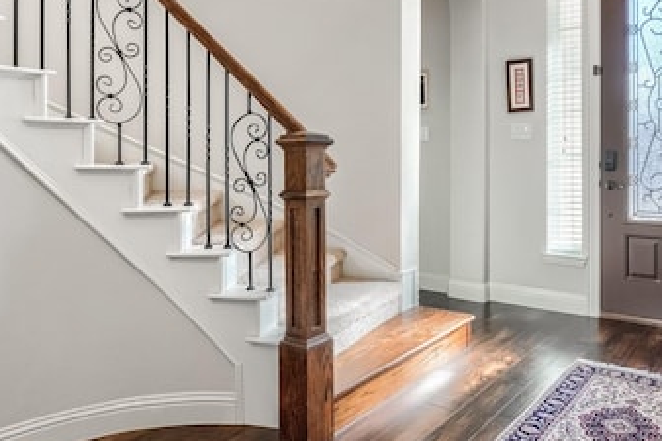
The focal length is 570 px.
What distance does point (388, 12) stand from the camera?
3227mm

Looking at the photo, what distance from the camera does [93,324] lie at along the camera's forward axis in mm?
2496

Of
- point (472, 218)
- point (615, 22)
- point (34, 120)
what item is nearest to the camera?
point (34, 120)

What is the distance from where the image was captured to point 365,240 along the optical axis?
3509 millimetres

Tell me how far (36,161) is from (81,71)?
2.32 m

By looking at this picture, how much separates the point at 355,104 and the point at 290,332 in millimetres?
1651

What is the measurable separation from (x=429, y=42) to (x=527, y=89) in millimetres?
908

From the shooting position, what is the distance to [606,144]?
3499 mm

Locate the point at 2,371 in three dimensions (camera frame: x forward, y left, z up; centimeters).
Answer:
(237, 116, -53)

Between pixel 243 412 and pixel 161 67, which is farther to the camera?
pixel 161 67

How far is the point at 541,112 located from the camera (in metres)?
3.75

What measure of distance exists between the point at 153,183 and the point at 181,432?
191 centimetres

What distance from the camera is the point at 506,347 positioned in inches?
127

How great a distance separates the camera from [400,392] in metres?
2.74

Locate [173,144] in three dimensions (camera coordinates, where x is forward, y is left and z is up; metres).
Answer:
(4.14, 1.06, 0.55)

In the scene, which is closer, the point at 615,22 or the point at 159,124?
the point at 615,22

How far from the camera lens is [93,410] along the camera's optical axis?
2547 millimetres

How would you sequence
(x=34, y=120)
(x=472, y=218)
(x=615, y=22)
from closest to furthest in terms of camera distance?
(x=34, y=120) < (x=615, y=22) < (x=472, y=218)

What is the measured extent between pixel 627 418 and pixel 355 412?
1142mm

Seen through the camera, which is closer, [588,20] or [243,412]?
[243,412]

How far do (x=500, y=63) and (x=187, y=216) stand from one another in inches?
99.9

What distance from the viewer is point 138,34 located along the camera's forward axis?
4.14m

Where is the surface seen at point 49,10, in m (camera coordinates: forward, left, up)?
(4.36, 2.01, 1.55)
